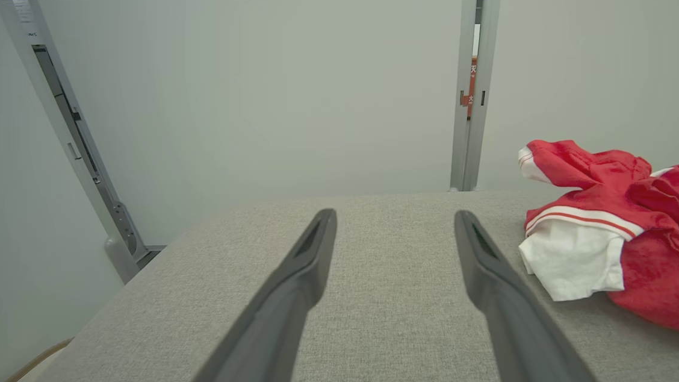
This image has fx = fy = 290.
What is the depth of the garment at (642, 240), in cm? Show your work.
Physical span ≈ 11.8 cm
Endpoints: (630, 311), (654, 172)
Span in pixels = √((654 - 630)² + (311 - 172)²) = 141 px
Distance = focal length · physical span / span in pixels = 290 · 11.8 / 141 = 24.3 cm
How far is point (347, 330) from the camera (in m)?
0.261
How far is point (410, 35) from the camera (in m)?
0.654
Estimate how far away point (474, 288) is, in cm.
8.3
